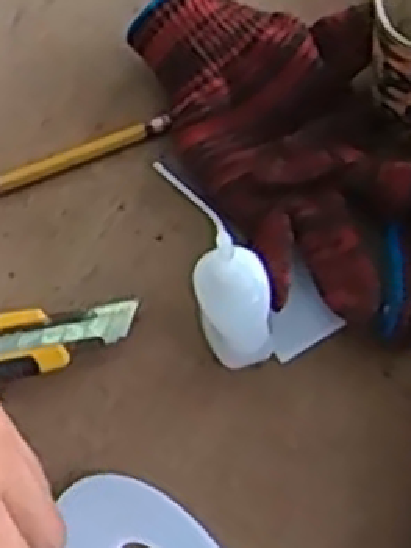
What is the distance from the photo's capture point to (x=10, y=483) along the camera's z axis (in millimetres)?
361

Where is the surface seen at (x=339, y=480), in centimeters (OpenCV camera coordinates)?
(5.6, 8.6, 45.5)

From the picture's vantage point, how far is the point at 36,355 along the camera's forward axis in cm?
45.1

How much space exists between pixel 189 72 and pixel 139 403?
159 millimetres

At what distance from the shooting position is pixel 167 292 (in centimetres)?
47.9

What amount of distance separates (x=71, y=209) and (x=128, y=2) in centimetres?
12.5

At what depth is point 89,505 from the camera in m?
0.439

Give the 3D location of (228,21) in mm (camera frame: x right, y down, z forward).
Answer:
(11, -123, 501)

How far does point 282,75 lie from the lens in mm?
498

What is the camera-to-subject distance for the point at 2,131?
50.6 cm

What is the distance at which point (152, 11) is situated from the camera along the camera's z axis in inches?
20.01

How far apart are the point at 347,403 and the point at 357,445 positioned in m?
0.018

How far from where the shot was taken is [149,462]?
45.1 cm

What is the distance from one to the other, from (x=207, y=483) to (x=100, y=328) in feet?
0.259

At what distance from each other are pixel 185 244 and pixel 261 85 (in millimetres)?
86

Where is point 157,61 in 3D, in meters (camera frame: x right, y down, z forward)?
(-0.024, -0.105, 0.508)

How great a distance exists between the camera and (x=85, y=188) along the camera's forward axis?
49.8 cm

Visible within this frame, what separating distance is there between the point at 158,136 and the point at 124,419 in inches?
5.39
